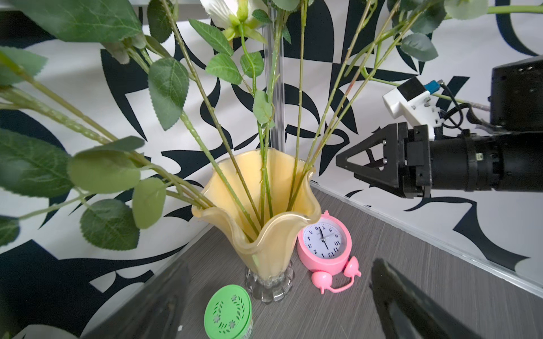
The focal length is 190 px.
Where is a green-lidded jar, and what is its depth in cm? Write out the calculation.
Position in the image: (229, 310)
Endpoints: (204, 311), (251, 311)
Apparent span = 251 - 204 = 47 px
Physical span: about 6.9 cm
Depth = focal length * physical span / apparent span = 190 * 6.9 / 47 = 27.9 cm
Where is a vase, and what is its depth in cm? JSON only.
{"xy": [280, 224], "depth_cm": 19.0}
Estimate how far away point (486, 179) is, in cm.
19.0
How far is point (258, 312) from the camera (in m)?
0.32
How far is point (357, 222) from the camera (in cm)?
45.3
